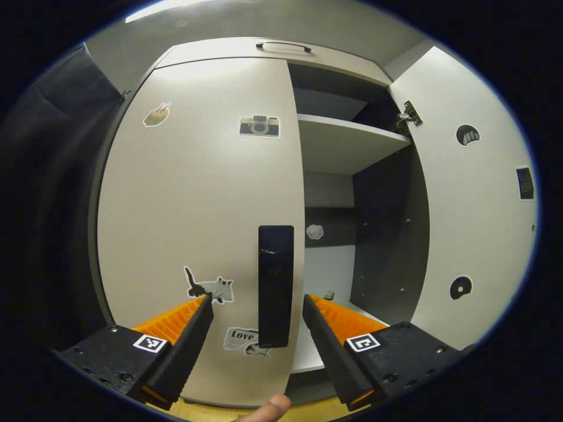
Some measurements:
How far back from the lens is the spot at pixel x=178, y=215? Report lengths in cm. Roughly is fine. Tell me briefly.

17 cm from the camera.

How far away from the viewer does the spot at pixel x=382, y=103 sit? Report lengths in cm. Roughly is fine. Tell me briefly.

The depth is 32 cm.

Which one is closer up, the spot at pixel x=329, y=170 or the spot at pixel x=314, y=155? Tell me briefly.

Pretty sure it's the spot at pixel x=314, y=155.

Would you say the spot at pixel x=293, y=127 is behind the spot at pixel x=338, y=161, depth-wise, from the camera's view? Reply YES or NO.

NO

Please give distance of the spot at pixel x=293, y=127 from the spot at pixel x=368, y=187. Report lengths in cm. Roughly is fine. Tell me briefly.

~33 cm

Find the depth of the spot at pixel x=368, y=187. Report lengths in cm. Roughly is fine. Tell me briefly.

Depth: 45 cm.

